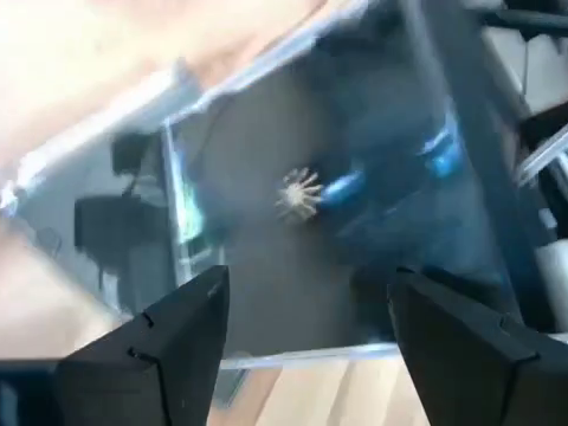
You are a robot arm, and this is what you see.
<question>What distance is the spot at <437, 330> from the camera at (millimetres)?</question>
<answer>Maybe 81 millimetres.</answer>
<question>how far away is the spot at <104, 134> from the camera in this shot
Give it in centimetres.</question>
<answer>Its depth is about 20.0 centimetres.</answer>
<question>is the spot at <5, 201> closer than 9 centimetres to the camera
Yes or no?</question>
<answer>No.</answer>
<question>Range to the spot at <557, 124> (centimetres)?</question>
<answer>59.3 centimetres from the camera.</answer>
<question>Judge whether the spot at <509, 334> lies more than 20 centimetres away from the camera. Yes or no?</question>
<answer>No.</answer>
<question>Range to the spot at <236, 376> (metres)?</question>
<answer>Roughly 0.208 metres.</answer>
